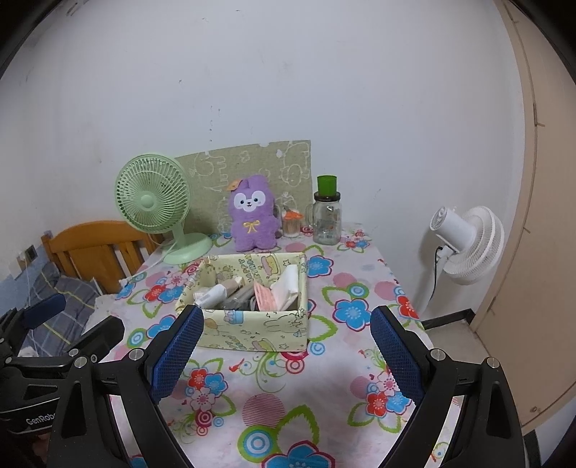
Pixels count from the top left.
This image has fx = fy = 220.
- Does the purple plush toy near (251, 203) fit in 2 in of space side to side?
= No.
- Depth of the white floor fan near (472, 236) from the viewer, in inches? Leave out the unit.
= 20.6
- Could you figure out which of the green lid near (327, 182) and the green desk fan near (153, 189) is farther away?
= green lid
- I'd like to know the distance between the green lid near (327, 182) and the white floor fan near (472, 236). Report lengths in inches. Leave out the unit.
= 20.2
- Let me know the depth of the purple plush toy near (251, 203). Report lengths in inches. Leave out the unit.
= 23.5
